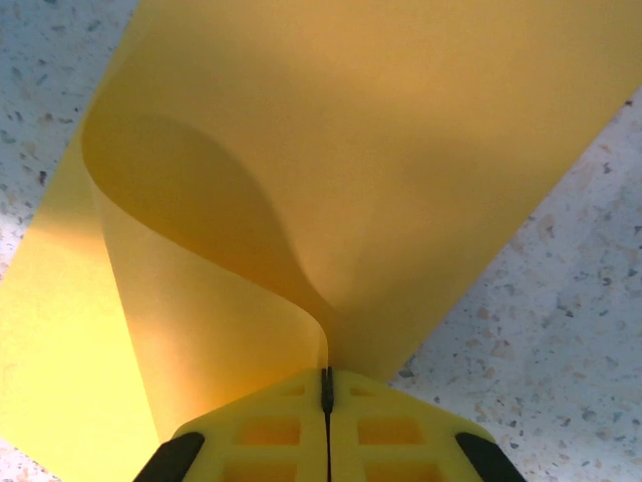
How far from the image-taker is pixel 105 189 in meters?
0.10

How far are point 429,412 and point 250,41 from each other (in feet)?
0.28

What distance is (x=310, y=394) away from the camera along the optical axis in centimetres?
7.6

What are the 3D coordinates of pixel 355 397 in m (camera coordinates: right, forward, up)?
(0.006, 0.075, -0.029)

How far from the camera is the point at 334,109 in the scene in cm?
8.7

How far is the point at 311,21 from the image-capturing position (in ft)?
0.28

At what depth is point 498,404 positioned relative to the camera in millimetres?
93

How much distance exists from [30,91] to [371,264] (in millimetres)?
93

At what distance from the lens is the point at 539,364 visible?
90 mm

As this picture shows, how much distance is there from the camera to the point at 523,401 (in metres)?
0.09

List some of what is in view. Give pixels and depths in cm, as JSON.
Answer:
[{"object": "sheet", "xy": [331, 171], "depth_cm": 8.9}]

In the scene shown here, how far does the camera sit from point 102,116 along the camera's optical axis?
0.09m

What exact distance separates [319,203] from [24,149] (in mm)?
77

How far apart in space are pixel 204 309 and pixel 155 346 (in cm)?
1.8

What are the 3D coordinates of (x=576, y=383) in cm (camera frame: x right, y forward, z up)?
(5.9, 9.0, -3.2)
